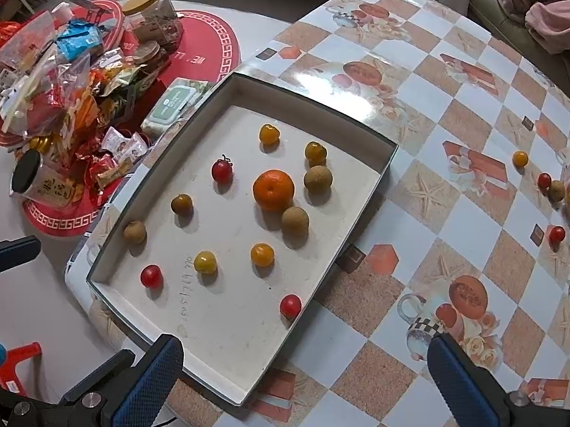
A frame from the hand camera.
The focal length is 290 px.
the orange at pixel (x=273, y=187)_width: 3.8 centimeters
